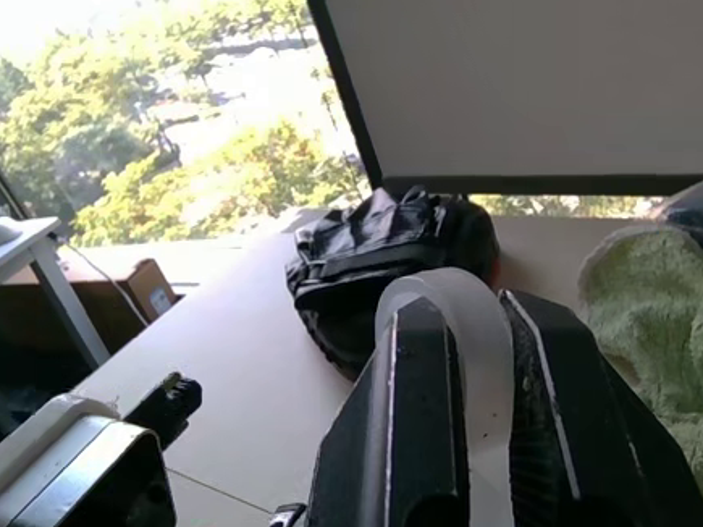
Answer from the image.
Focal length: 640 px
Q: Can you tell me whether the spot at <55, 469> or the spot at <294, 293> is closer to the camera? Tell me briefly.
A: The spot at <55, 469>, it seems.
Q: What is the distance between the camera and the spot at <527, 513>? Tell me briefly.
A: Estimated at 7.0 cm.
Q: does the spot at <41, 220> exceed 60 cm in distance from the camera
A: Yes.
Q: Please tell me whether the spot at <343, 278> or the spot at <34, 490> is farther from the camera. Tell me briefly.
A: It's the spot at <343, 278>.
Q: Depth reading at the spot at <435, 231>? Tell me briefly.
A: 54.0 cm or so.
